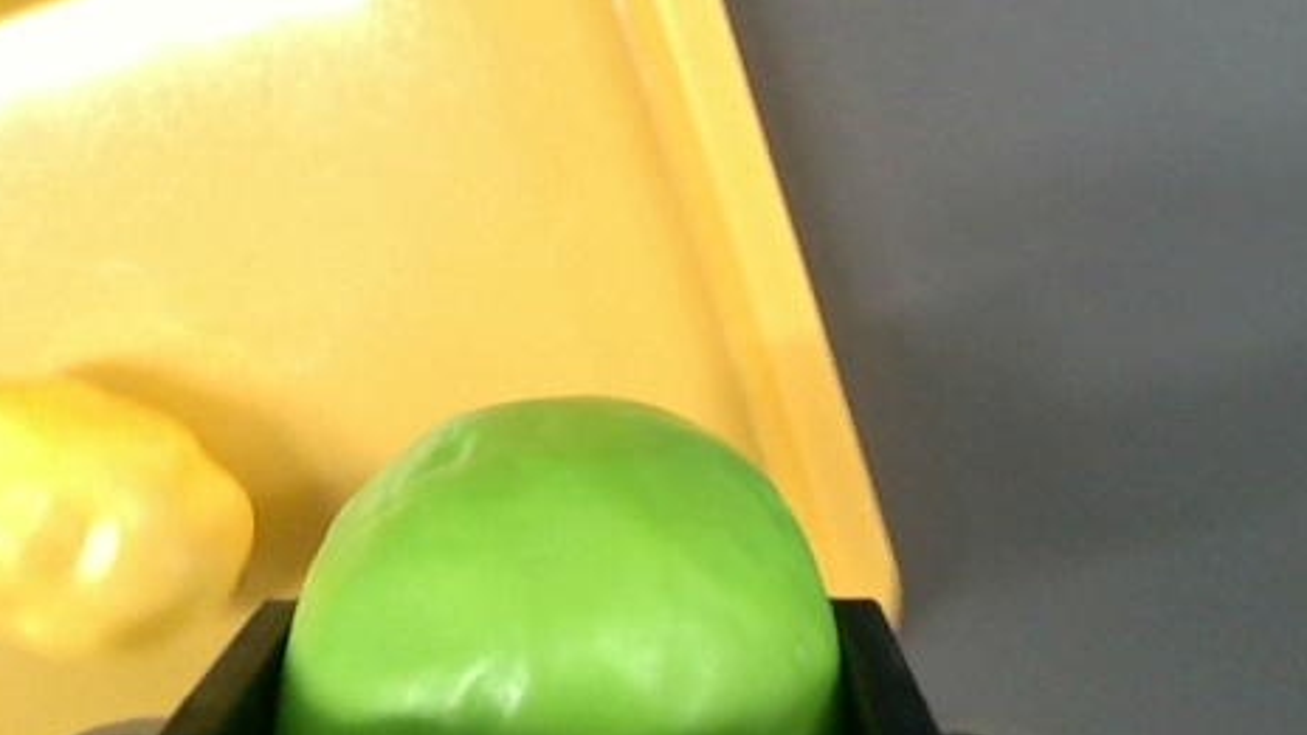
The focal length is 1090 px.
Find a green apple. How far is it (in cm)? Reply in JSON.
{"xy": [559, 696], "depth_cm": 11.0}
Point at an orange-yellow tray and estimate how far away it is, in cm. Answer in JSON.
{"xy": [308, 111], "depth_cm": 28.4}
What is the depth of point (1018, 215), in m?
0.290
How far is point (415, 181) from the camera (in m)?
0.286
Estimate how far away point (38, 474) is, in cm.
24.6
